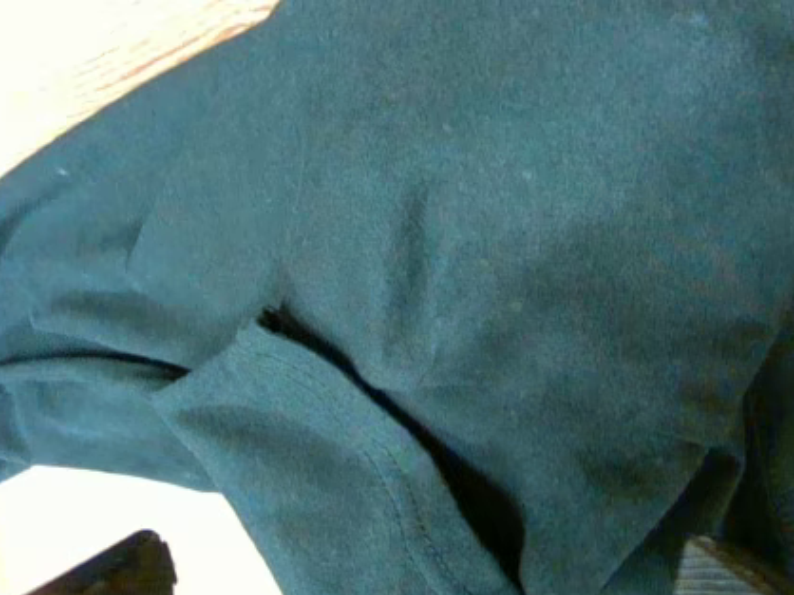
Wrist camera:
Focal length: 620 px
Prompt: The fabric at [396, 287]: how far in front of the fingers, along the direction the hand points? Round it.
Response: 9 cm

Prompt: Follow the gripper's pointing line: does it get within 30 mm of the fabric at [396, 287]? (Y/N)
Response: Y

